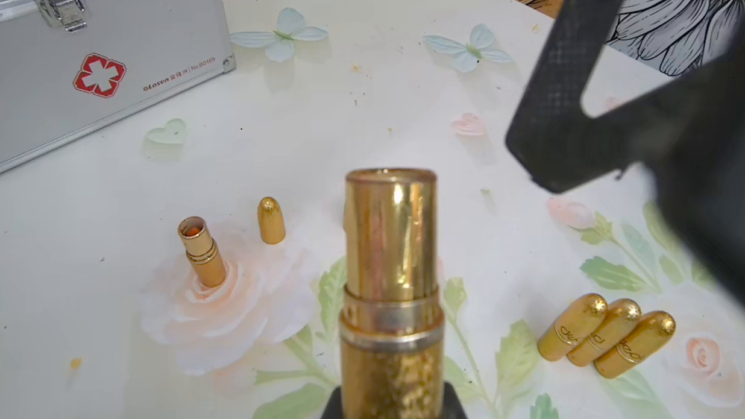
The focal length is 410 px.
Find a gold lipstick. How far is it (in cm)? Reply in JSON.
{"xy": [390, 316], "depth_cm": 6.5}
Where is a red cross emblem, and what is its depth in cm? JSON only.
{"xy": [100, 72], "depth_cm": 35.2}
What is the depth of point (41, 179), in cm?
33.9
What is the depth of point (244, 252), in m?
0.318
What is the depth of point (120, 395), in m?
0.249
